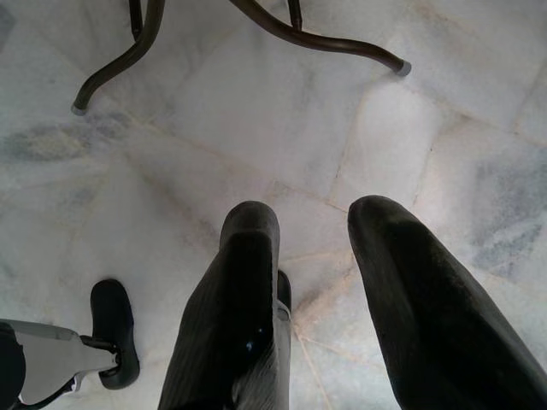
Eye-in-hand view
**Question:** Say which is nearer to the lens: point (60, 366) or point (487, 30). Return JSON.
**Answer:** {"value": "point (60, 366)"}

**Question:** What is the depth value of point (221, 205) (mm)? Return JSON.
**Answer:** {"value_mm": 646}

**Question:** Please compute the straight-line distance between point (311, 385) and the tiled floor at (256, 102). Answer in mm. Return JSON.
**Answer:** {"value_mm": 528}

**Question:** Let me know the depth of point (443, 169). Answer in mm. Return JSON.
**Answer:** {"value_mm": 633}

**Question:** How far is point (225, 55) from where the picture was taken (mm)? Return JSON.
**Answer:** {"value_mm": 671}

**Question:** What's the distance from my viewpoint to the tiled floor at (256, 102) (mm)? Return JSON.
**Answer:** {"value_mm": 659}

